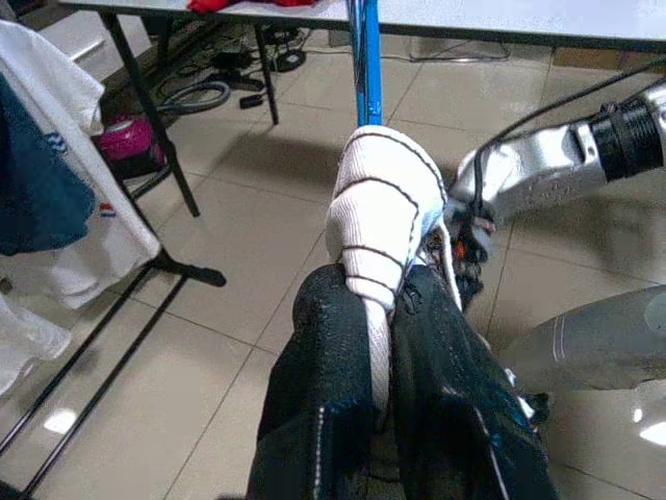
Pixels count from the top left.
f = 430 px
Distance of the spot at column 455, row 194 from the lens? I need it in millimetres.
381
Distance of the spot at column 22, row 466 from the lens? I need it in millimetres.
972
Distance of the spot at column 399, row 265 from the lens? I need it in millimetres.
79
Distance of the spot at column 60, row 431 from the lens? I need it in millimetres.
1007
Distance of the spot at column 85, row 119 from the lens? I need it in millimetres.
806
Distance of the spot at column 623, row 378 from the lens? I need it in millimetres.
450
